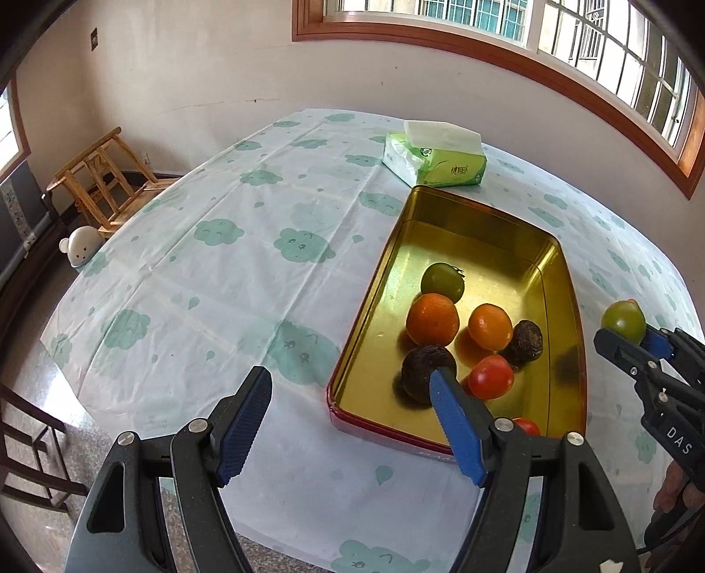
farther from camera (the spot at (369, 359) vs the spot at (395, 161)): The spot at (395, 161)
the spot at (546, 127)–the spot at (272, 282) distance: 88 centimetres
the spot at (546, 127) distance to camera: 53 centimetres
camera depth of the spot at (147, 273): 24 centimetres
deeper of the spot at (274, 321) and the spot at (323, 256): The spot at (323, 256)
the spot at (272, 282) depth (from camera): 24 centimetres
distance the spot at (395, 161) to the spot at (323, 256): 20 centimetres
